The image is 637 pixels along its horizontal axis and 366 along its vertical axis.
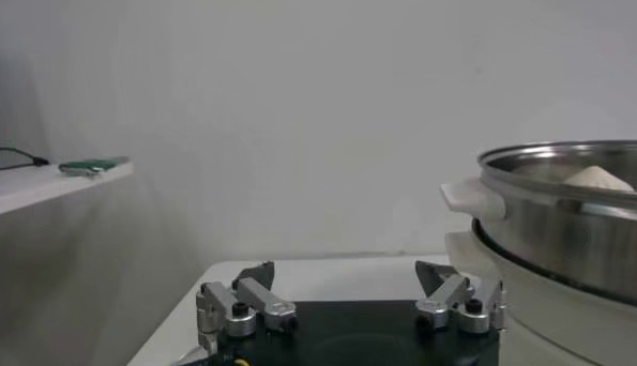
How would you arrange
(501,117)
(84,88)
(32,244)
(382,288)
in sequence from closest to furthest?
(382,288)
(501,117)
(84,88)
(32,244)

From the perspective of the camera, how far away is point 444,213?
0.641 meters

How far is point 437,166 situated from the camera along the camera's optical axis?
625 millimetres

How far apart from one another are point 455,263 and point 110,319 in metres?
0.735

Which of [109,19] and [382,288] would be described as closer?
[382,288]

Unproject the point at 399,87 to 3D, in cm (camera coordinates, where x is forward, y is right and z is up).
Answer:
(60.4, 14.0, 16.4)

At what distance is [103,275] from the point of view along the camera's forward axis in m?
0.724

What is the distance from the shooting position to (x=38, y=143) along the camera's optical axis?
677 millimetres

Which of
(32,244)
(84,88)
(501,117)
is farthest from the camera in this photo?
(32,244)

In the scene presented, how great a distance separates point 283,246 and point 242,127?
0.235 m

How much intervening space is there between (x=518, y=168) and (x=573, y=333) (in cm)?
20.7

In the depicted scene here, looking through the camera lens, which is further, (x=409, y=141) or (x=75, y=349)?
(x=75, y=349)

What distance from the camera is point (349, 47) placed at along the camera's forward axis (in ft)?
1.958

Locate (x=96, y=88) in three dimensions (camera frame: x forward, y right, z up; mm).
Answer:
(646, -402, 172)

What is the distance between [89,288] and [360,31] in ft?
2.410

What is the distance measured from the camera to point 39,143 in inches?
26.64

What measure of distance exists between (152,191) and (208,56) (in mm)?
273

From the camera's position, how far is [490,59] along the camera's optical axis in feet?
1.912

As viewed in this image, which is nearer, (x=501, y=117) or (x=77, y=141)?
(x=501, y=117)

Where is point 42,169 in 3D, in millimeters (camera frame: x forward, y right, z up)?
(522, -406, 20)

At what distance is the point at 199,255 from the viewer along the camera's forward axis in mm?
697

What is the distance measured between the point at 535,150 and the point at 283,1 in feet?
1.469

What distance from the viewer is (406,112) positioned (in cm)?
61.2
